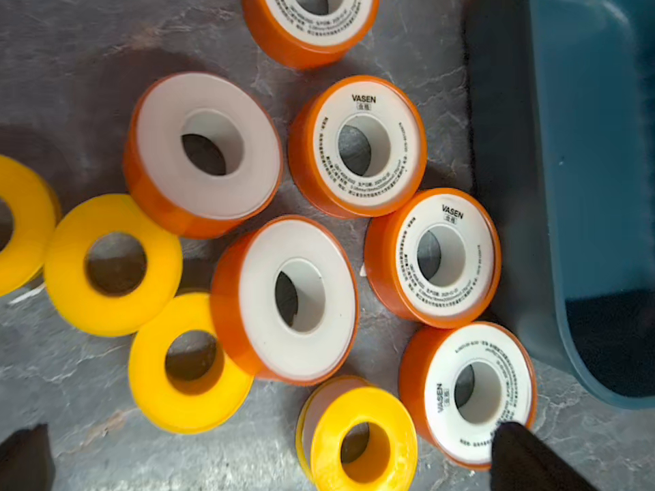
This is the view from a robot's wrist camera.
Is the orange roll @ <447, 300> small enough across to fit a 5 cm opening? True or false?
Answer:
false
